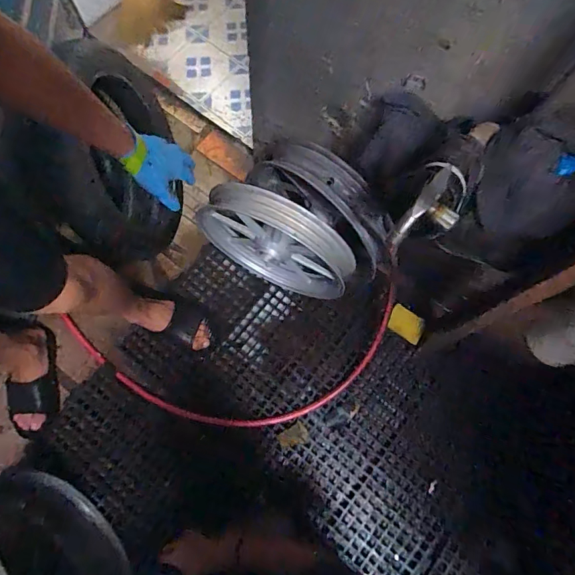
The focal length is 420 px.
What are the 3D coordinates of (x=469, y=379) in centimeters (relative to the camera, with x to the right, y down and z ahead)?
(44.4, 22.5, 105.8)

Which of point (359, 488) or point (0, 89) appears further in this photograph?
point (359, 488)

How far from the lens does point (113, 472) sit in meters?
1.02

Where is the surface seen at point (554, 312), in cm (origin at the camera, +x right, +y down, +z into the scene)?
(40.0, 3.7, 65.6)

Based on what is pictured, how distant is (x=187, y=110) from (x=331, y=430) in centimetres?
104.5

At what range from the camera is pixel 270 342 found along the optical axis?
1137 millimetres

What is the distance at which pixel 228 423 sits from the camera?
105.0 cm

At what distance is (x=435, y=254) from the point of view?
1058 millimetres

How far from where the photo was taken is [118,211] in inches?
35.33

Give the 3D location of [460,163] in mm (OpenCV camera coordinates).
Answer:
(221, -159, 543)

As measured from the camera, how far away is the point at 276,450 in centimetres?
104.9

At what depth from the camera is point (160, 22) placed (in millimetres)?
1385

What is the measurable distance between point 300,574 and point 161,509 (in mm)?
347

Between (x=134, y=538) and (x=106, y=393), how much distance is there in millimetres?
349

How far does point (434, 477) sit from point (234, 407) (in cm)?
51.2

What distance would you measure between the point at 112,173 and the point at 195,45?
0.77 metres

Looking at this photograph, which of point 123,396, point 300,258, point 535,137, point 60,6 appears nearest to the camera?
point 535,137

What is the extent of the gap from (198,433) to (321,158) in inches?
28.18

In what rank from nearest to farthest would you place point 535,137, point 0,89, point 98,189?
1. point 0,89
2. point 535,137
3. point 98,189

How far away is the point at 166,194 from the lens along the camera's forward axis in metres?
0.67

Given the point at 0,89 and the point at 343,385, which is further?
the point at 343,385

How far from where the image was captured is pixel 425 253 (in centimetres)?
106.5

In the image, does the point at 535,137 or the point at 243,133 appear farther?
the point at 243,133
